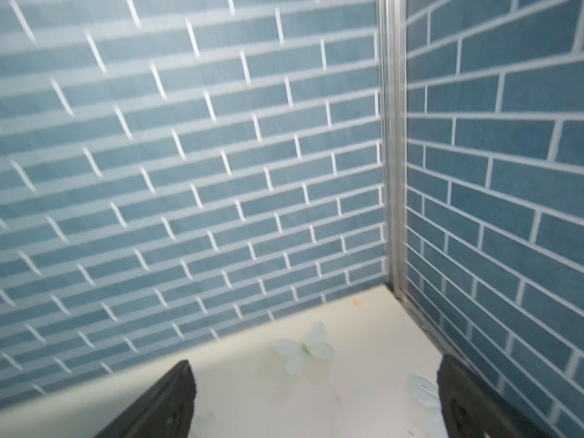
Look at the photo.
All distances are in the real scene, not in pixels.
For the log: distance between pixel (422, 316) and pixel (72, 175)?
It's about 659 mm.
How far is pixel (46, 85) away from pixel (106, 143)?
roughly 88 mm
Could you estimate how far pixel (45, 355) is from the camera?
The camera is 515 mm from pixel (45, 355).
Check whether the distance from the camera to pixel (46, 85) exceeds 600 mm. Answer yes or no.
no
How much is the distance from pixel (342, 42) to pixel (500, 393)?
Roughly 534 mm.
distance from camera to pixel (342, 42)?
Estimated at 371 mm.
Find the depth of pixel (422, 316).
482 mm from the camera.
